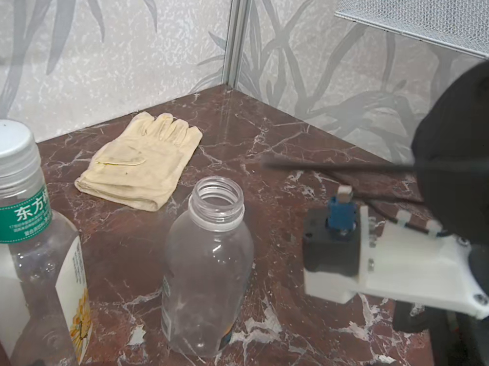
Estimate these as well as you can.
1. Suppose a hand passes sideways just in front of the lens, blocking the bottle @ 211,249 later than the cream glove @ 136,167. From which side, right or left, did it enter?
Left.
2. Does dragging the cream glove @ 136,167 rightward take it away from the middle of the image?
No.
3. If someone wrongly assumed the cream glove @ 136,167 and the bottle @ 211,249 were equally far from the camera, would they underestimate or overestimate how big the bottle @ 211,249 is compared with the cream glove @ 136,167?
Overestimate.
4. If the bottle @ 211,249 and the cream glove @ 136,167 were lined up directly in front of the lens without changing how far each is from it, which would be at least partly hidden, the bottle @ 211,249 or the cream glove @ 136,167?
The cream glove.
